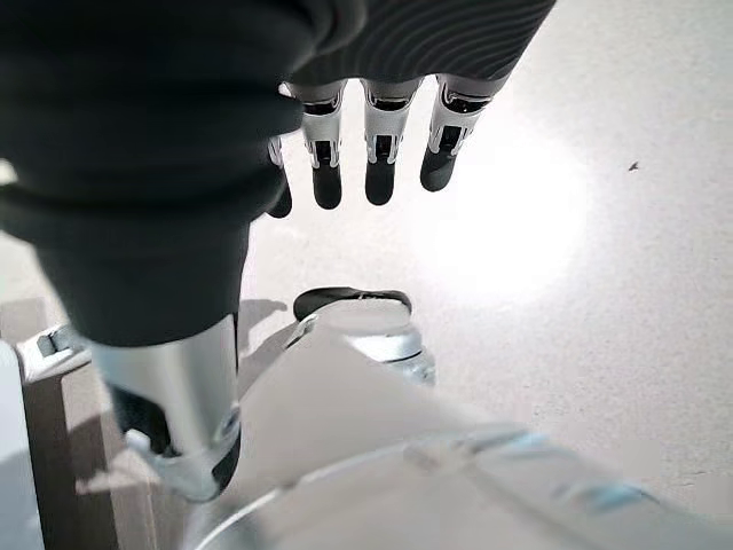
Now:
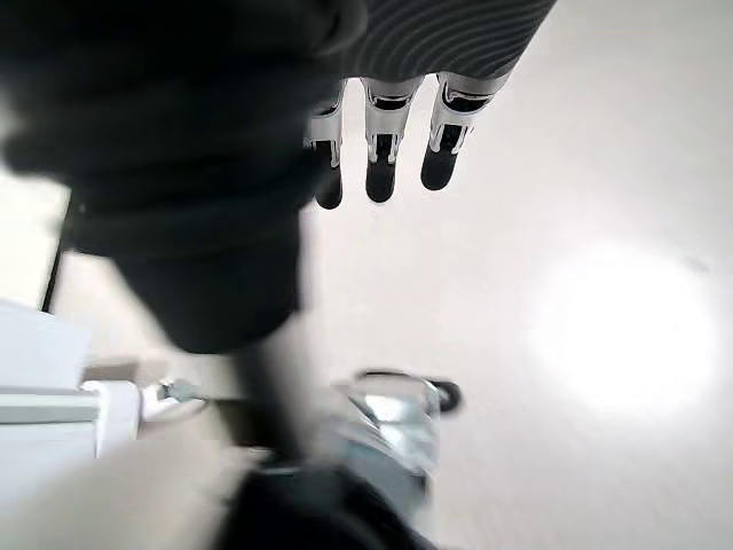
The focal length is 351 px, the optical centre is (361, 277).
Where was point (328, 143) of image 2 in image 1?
on the gripper
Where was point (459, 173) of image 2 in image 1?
hidden
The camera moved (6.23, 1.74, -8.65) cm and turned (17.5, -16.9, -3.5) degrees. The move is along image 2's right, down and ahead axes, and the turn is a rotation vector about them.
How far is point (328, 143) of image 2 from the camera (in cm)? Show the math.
In image 1: it moves with the camera, so can't triangulate
Depth by eye ≈ 12.0 cm
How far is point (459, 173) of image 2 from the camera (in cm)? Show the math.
In image 1: hidden, so can't triangulate
Depth by eye ≈ 78.1 cm
